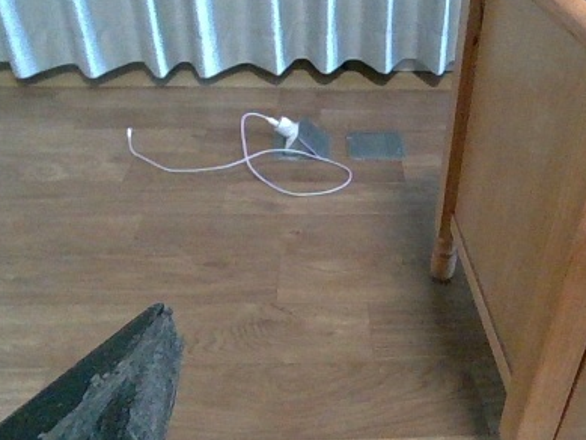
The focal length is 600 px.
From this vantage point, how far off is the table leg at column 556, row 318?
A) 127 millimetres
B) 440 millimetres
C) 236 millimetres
B

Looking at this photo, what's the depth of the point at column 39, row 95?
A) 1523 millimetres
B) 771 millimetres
A

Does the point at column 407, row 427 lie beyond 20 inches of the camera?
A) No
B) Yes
B

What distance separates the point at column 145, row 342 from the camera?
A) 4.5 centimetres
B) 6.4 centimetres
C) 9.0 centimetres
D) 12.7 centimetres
C

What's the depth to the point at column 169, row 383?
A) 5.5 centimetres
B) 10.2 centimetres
B

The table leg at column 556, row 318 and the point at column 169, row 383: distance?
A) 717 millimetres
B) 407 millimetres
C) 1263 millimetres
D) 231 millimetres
B

